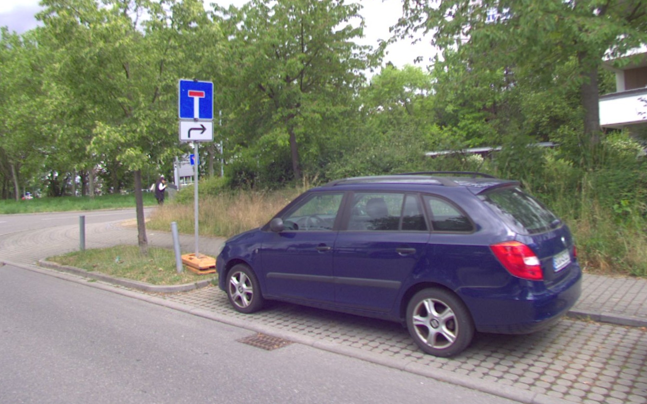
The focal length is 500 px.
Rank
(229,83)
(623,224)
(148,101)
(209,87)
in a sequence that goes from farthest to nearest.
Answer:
(229,83) > (148,101) > (209,87) > (623,224)

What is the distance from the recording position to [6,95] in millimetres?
38909

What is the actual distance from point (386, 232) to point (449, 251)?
1.00 meters

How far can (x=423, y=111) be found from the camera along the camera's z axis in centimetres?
5450

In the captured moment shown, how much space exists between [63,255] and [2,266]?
4.21 feet

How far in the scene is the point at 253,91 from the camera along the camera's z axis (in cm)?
1096

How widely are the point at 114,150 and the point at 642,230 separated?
780 cm

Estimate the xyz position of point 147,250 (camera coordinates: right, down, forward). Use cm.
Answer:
(-397, 105, 1117)

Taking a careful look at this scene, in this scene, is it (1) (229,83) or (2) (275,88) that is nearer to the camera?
(1) (229,83)

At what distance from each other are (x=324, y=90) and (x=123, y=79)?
16.0 feet

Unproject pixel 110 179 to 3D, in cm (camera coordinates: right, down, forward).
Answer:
(-3198, -327, 7381)

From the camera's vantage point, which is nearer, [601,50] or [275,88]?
[601,50]

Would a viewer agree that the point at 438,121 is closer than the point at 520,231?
No

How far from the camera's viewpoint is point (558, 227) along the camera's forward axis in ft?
14.2

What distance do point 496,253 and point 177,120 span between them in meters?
6.11

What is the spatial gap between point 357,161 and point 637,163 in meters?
5.48

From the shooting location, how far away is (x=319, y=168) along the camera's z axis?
482 inches

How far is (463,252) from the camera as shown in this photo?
13.4ft

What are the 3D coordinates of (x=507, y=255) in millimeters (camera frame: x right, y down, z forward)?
(1396, 394, 3889)

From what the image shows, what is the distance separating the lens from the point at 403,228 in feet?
17.6

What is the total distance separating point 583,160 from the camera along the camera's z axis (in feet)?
27.0

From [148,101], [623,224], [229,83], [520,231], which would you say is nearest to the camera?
[520,231]

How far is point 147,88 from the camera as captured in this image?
341 inches
